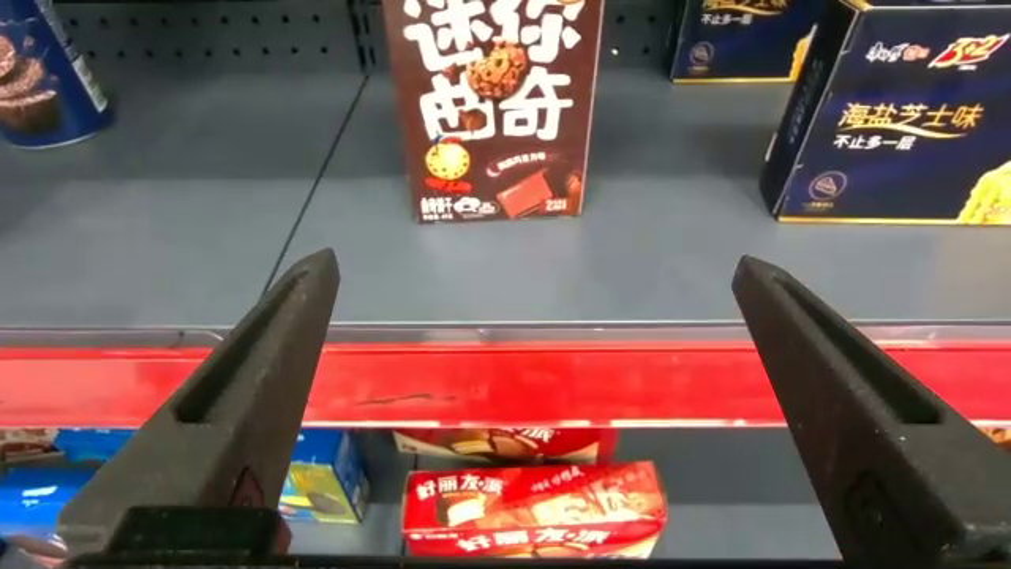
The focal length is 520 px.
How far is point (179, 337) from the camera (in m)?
0.229
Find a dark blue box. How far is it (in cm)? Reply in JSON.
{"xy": [924, 103], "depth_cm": 23.2}
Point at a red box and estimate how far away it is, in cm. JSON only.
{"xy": [529, 506], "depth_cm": 48.1}
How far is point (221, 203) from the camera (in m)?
0.304
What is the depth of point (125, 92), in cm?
41.2
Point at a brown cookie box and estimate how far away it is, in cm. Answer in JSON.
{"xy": [493, 103], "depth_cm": 24.0}
